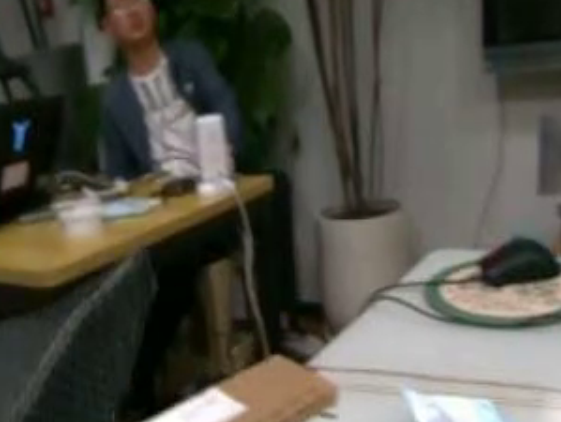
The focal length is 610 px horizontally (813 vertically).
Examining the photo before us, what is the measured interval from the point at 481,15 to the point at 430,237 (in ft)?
2.438

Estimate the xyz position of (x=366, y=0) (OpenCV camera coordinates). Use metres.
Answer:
(0.384, -0.683, 2.656)

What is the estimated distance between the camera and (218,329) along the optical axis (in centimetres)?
239.2

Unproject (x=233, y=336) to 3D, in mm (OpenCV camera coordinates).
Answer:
(-179, 378, 2466)

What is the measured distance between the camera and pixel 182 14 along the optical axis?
2638mm

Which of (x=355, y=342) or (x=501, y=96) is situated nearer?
(x=355, y=342)

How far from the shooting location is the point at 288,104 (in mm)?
3038

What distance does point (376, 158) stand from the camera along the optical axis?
264.1 centimetres

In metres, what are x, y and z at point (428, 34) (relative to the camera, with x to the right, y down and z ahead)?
(0.640, -0.566, 2.579)

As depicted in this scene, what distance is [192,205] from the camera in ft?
5.385

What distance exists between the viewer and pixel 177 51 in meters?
2.266

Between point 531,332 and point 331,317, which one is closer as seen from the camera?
point 531,332

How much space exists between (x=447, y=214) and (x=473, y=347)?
2079 millimetres

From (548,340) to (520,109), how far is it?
195.1 cm

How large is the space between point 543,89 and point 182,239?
156.0cm

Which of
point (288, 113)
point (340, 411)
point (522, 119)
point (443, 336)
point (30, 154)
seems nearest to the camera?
point (340, 411)

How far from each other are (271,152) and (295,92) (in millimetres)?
261

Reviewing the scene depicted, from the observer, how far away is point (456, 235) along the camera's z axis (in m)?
2.625

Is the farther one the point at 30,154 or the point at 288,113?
the point at 288,113

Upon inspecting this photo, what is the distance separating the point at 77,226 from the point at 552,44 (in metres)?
1.706

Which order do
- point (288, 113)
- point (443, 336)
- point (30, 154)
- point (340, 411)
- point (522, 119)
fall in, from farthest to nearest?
point (288, 113), point (522, 119), point (30, 154), point (443, 336), point (340, 411)

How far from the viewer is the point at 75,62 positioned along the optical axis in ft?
10.321

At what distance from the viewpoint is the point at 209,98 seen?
2.255m
